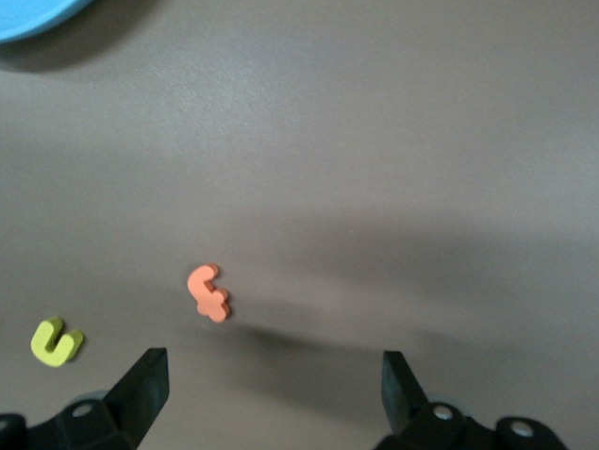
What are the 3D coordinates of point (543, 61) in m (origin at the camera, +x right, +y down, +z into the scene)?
(0.116, -0.078, 0.171)

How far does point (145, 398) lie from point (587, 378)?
0.214 meters

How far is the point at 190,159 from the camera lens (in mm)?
194

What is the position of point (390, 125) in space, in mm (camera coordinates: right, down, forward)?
(45, -49, 182)

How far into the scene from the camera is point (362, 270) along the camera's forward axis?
193 mm

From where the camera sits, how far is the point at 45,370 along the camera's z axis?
221 millimetres

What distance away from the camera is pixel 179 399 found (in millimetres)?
215

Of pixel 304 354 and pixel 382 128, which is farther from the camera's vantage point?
pixel 304 354

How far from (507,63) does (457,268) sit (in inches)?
4.03

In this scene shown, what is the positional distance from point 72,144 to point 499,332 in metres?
0.252

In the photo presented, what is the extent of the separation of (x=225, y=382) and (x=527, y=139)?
0.206 metres

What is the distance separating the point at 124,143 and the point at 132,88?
0.097ft

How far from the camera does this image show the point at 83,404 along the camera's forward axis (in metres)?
0.109

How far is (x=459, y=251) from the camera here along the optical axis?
0.611 feet

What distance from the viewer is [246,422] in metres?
0.212

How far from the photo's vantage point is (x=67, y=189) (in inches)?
8.03

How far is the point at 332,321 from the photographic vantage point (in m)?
0.198

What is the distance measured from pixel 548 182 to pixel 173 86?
7.71 inches

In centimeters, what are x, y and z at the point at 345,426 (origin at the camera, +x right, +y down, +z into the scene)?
(2.6, 11.5, 20.6)

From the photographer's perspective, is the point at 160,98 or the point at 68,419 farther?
the point at 160,98
